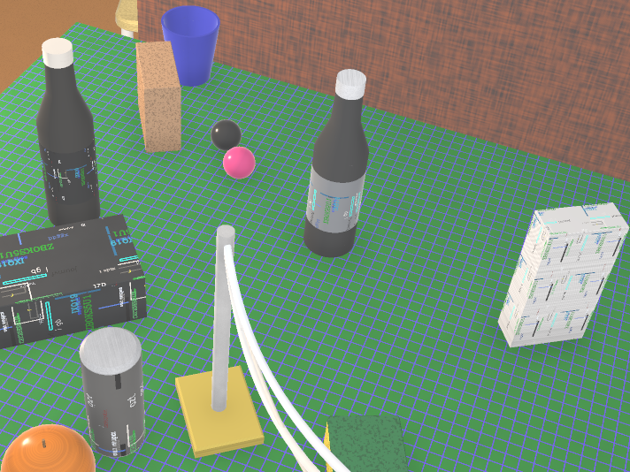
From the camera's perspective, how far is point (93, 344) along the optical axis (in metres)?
0.860

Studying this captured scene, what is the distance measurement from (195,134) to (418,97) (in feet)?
1.450

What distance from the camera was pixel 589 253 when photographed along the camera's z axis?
993 mm

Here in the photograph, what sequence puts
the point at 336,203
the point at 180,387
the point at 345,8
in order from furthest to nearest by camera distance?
1. the point at 345,8
2. the point at 336,203
3. the point at 180,387

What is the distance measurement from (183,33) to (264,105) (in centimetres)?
15.3

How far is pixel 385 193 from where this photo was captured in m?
1.242

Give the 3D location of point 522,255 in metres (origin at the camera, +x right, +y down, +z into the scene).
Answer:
(0.213, 0.020, 1.024)

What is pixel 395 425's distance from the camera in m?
0.942

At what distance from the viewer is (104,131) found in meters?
1.278

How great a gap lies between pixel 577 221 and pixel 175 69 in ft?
1.730

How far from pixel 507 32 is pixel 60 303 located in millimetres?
794

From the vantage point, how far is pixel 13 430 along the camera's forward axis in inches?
37.27

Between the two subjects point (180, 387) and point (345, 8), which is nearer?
point (180, 387)

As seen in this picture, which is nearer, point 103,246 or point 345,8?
point 103,246

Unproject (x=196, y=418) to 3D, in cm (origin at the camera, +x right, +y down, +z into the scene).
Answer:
(-11.4, 17.6, 95.7)

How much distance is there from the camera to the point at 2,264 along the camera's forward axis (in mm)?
1011

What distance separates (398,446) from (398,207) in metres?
0.379

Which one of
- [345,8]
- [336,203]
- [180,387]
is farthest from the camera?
[345,8]

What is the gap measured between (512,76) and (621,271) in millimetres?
433

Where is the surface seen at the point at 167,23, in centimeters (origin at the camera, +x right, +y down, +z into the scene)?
(-19.8, -28.6, 133.9)

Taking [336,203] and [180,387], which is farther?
[336,203]

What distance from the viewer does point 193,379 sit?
3.248ft

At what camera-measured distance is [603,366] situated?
3.515ft
